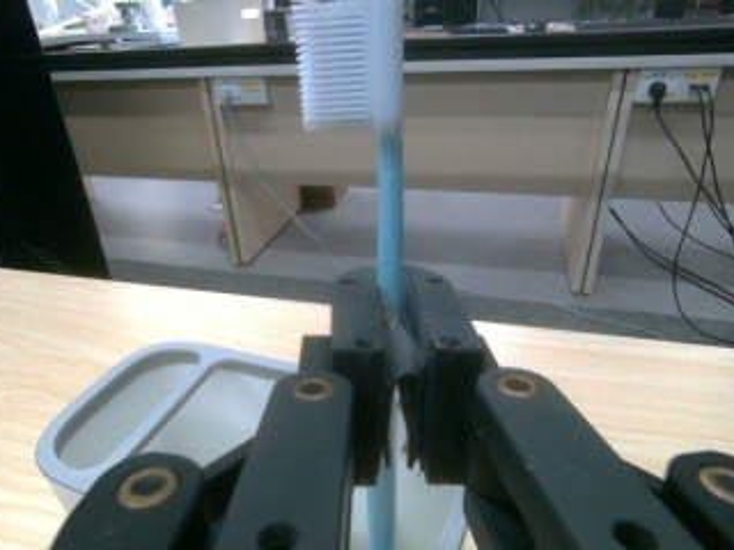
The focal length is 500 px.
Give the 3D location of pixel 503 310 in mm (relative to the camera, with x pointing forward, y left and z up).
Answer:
(1452, -389, -102)

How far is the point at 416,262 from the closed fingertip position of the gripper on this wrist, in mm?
1599

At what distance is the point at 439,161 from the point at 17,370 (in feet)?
3.895

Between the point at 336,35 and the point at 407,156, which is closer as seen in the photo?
the point at 336,35

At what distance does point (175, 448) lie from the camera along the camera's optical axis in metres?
0.193

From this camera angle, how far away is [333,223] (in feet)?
6.604

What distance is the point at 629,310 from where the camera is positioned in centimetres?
142.4

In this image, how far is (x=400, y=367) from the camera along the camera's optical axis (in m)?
0.086

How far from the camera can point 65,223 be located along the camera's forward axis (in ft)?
4.208

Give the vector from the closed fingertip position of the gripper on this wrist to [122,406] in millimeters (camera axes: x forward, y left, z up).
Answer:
(87, 104, -48)

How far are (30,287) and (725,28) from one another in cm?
102.3

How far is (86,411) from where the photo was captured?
186 mm

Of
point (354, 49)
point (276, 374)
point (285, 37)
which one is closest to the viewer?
point (354, 49)

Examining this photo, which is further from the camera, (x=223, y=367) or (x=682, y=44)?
(x=682, y=44)

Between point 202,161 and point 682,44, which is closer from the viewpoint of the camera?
point 682,44

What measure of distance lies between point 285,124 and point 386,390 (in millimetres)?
1472

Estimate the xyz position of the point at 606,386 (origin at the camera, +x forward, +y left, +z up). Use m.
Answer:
(0.346, -0.162, -0.076)

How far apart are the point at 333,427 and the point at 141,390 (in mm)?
174

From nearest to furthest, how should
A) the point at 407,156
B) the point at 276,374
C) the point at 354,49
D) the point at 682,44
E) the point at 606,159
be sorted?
1. the point at 354,49
2. the point at 276,374
3. the point at 682,44
4. the point at 606,159
5. the point at 407,156

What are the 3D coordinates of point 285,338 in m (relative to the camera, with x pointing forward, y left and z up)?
(0.402, 0.066, -0.051)

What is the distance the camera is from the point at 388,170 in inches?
3.78

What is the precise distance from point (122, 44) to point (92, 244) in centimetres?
58.8

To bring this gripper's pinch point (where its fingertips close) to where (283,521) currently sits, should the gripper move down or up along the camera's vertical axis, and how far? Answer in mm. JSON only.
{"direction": "down", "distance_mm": 18}

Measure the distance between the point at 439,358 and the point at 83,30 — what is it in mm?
2022

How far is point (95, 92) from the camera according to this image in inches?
61.21

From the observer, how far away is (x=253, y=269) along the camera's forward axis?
68.01 inches

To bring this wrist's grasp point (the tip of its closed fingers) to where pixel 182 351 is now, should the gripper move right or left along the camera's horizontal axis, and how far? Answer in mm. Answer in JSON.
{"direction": "left", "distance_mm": 84}
